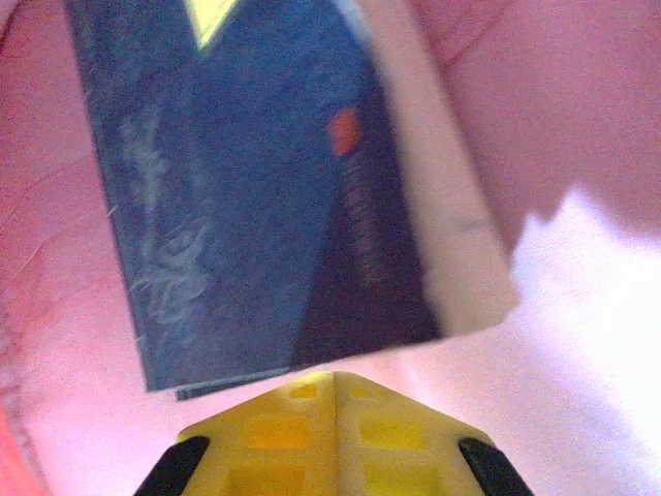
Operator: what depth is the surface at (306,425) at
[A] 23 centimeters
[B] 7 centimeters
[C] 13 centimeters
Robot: [B]
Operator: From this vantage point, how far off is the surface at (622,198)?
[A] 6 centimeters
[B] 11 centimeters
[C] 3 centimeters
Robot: [B]
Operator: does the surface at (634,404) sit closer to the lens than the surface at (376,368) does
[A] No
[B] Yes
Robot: [B]
